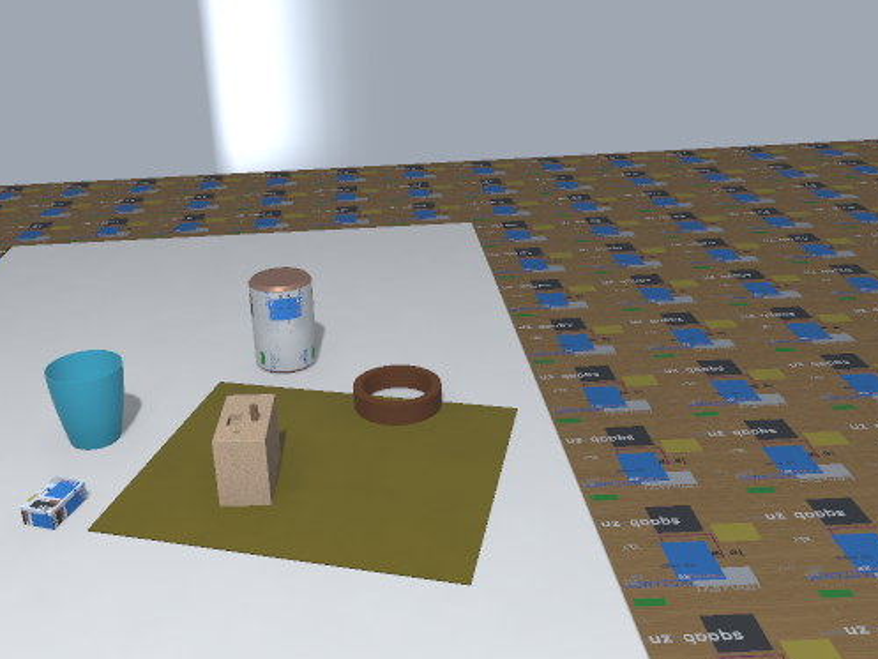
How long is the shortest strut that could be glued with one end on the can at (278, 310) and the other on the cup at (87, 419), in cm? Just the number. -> 18
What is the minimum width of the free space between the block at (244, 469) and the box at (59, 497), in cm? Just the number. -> 13
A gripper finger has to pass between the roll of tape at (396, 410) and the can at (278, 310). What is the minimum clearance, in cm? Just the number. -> 9
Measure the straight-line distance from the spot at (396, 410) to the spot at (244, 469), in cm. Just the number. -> 20
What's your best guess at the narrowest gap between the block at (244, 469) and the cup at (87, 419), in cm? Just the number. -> 12
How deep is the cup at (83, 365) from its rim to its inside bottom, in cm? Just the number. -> 8
